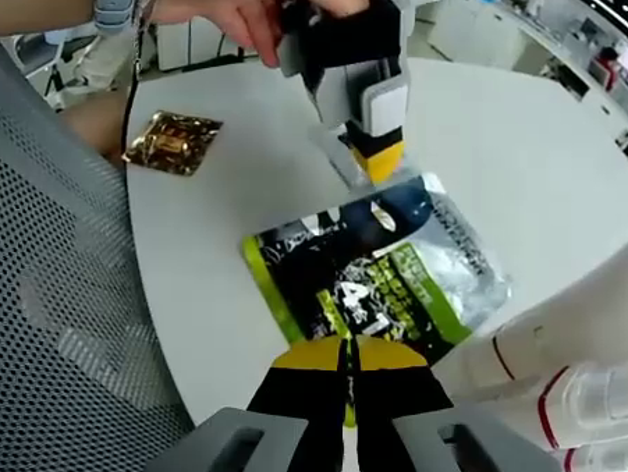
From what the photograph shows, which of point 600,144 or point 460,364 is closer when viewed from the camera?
point 460,364

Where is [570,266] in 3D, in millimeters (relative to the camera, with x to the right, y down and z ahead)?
(249, 38, 208)

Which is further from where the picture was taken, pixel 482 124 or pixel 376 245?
pixel 482 124

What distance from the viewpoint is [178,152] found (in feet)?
0.642

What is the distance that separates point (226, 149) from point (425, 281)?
0.167 m

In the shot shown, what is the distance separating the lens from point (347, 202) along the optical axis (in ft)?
0.641

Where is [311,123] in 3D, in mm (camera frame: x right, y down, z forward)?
(-4, -95, 237)

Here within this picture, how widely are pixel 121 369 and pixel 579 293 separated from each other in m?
0.215

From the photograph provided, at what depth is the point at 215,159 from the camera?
20.0cm

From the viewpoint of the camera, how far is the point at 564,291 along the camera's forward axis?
93 mm

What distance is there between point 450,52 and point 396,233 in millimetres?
2835

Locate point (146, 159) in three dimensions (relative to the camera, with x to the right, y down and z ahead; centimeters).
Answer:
(-12.5, -5.3, 18.8)

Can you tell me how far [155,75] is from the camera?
131.4 cm

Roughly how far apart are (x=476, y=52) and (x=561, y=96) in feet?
6.386

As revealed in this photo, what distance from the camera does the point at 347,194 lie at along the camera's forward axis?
8.02 inches

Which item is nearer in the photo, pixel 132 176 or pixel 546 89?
pixel 132 176

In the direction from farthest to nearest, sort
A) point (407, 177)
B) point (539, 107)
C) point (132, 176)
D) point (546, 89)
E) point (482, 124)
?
point (546, 89), point (539, 107), point (482, 124), point (407, 177), point (132, 176)

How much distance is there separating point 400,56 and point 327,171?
0.111 m

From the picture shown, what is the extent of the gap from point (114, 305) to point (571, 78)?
11.867 feet

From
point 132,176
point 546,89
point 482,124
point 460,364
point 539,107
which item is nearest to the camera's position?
point 460,364

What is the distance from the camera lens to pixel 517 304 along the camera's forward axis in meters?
0.178

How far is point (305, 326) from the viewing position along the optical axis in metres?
0.152

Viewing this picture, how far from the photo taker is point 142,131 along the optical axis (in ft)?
0.659
